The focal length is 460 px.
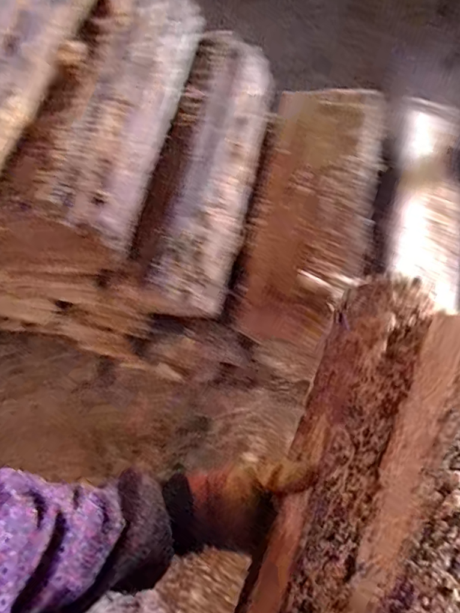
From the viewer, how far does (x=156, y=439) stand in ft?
4.636

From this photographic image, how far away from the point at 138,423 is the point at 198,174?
2.878 feet

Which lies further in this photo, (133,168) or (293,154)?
(293,154)

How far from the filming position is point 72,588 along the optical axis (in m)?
0.357

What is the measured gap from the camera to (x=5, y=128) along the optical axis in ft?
2.104

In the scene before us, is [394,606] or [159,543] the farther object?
[159,543]

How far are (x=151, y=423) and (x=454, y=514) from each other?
3.855 ft

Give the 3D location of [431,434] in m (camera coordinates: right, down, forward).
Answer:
(0.159, 0.101, 0.366)

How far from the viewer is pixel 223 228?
0.781 m

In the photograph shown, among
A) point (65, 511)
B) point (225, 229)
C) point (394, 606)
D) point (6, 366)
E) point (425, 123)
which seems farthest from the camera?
point (6, 366)

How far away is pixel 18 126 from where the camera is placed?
2.199ft

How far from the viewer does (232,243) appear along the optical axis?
802 mm

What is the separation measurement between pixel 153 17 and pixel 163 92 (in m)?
0.134

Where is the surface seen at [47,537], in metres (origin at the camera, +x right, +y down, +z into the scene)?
(-0.142, 0.179, 0.360)

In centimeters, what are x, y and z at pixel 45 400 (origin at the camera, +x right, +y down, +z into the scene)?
(-55.6, 28.3, 139.9)

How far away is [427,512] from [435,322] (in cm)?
16.5

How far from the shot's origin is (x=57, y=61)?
0.721 m

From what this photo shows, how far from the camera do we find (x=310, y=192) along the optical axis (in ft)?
2.724

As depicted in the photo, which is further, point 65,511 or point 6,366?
point 6,366

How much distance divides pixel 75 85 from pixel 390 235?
0.585 meters

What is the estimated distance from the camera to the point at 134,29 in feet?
2.492

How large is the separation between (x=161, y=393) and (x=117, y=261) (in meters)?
0.752

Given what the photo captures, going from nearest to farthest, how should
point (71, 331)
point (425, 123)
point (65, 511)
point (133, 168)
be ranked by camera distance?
point (65, 511), point (133, 168), point (425, 123), point (71, 331)
